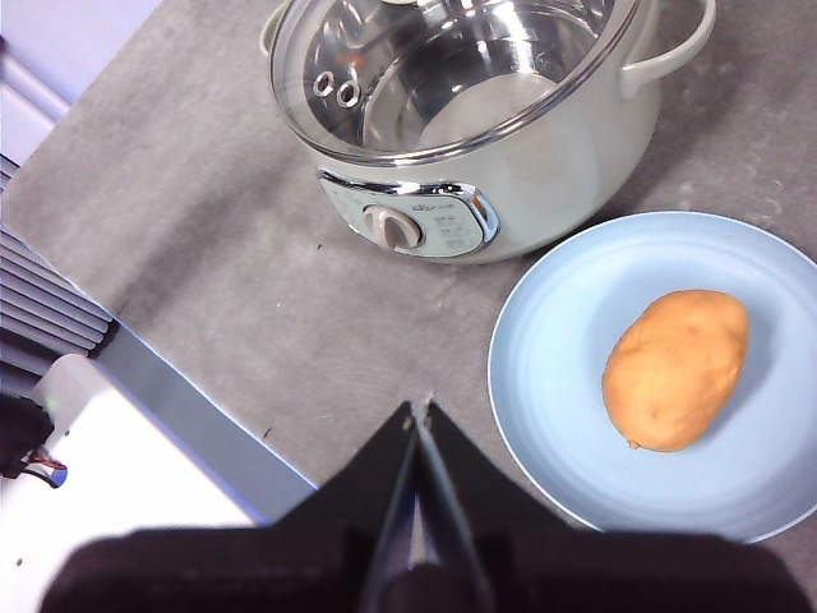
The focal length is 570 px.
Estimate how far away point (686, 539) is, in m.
0.058
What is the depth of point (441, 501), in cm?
9.6
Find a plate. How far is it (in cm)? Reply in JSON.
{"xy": [742, 484], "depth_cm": 30.9}
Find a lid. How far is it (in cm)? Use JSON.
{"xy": [384, 83], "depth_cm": 45.8}
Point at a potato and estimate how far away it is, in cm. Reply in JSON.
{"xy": [673, 367], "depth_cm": 29.2}
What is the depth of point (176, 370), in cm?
49.2
